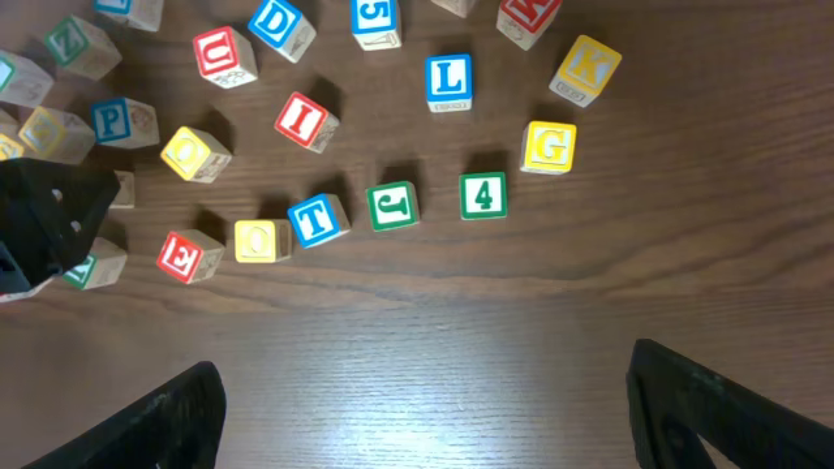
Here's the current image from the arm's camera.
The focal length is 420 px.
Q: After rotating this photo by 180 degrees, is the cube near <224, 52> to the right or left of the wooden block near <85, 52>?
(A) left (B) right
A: A
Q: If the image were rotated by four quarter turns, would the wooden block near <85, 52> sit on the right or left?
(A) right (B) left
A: B
